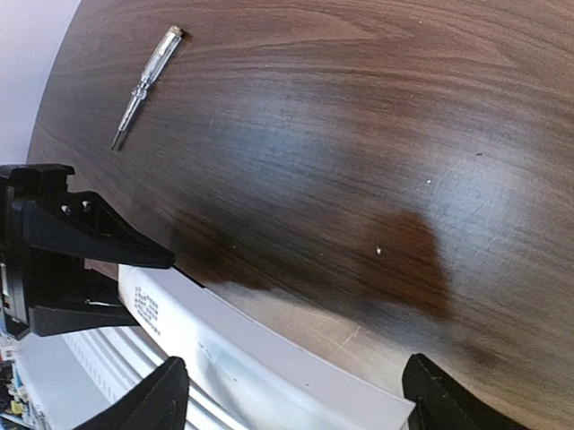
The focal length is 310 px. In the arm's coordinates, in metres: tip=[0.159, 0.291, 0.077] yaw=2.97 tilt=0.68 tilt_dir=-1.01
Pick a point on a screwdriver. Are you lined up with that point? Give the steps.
Screwdriver: at (172, 38)
Going straight down, the gripper lands at: (296, 375)
Error right in the picture ≈ -0.143 m
Error up in the picture ≈ 0.218 m
Picture right, in the arm's axes = (cos(yaw), sin(yaw)) = (cos(2.97), sin(2.97)) = (-0.985, 0.171)
Picture up, in the arm's axes = (-sin(yaw), cos(yaw)) = (-0.171, -0.985)
Move = error right · picture right + error up · picture up = -0.143 · (-0.985, 0.171) + 0.218 · (-0.171, -0.985) = (0.104, -0.239) m
Target = tip + move = (0.159, 0.291) + (0.104, -0.239) = (0.263, 0.052) m
Distance to move = √(0.104² + (-0.239)²) = 0.261 m
Lined up (within 0.02 m)? 0.261 ≥ 0.02, so no
